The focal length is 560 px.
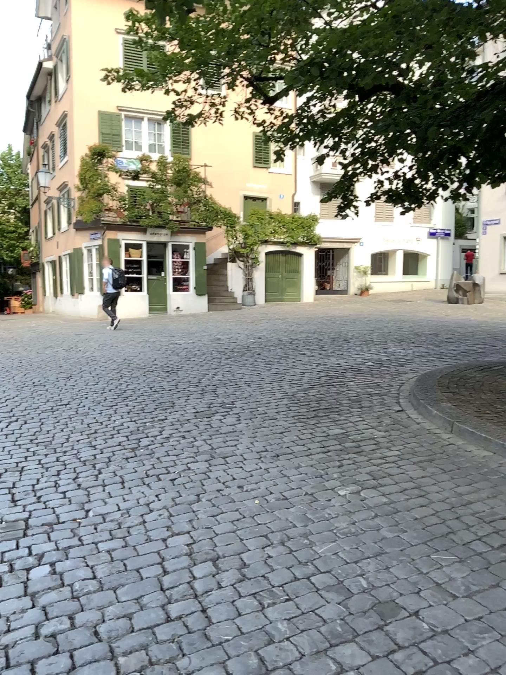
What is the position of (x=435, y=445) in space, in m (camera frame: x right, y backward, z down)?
(1.45, -4.49, 0.88)

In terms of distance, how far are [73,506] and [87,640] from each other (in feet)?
4.49

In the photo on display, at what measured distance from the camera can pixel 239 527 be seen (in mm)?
3168

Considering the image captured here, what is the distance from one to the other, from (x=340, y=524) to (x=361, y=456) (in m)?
1.19

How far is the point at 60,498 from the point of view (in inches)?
144

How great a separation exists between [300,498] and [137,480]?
1.18 metres

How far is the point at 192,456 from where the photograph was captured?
442 cm

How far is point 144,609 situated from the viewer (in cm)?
244

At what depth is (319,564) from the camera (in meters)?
2.76

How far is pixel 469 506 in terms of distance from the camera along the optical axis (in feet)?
11.1

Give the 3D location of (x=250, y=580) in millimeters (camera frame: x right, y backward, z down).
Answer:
(-17, -2629, 1145)

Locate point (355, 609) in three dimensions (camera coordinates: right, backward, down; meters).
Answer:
(0.44, -2.41, 1.17)

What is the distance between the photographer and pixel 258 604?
2445 mm

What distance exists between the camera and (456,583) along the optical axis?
2596mm

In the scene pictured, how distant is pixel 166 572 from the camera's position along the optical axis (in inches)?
107
